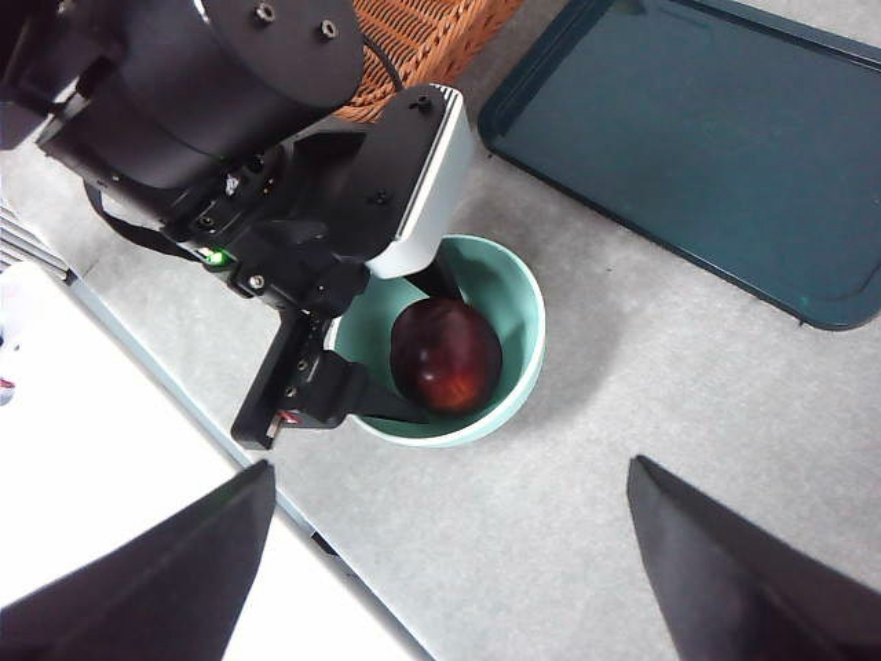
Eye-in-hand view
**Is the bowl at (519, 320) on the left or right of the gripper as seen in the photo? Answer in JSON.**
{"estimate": "right"}

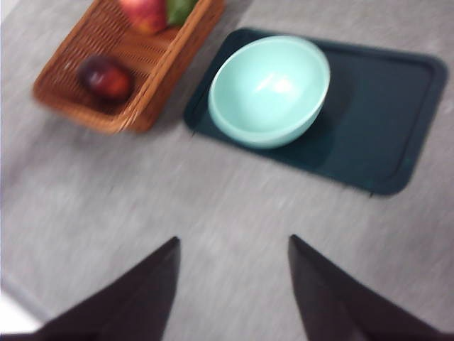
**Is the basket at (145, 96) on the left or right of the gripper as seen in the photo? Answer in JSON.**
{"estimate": "left"}

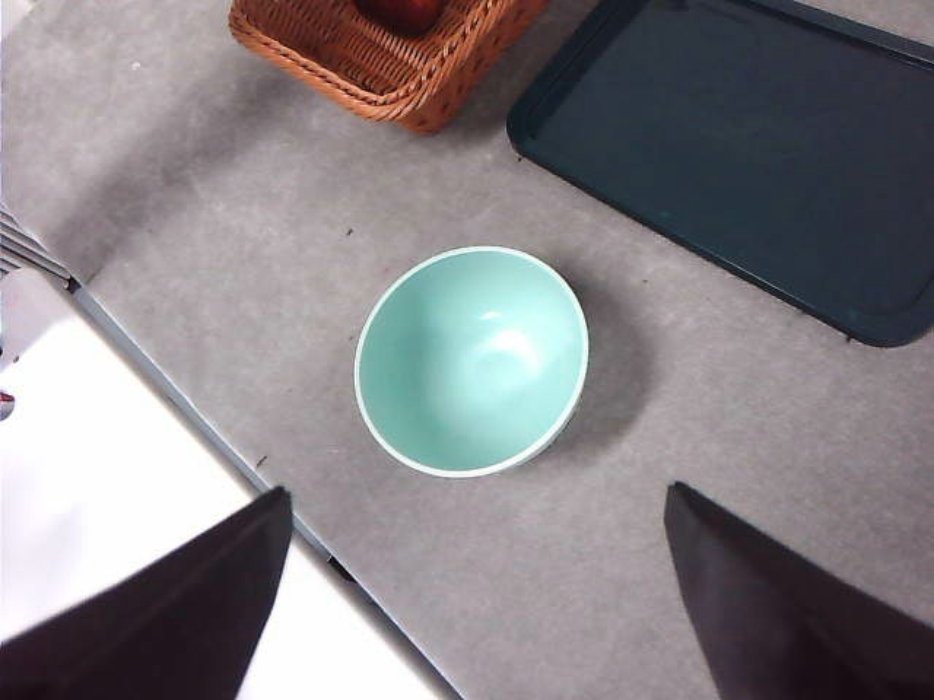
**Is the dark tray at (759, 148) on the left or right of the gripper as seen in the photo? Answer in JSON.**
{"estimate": "right"}

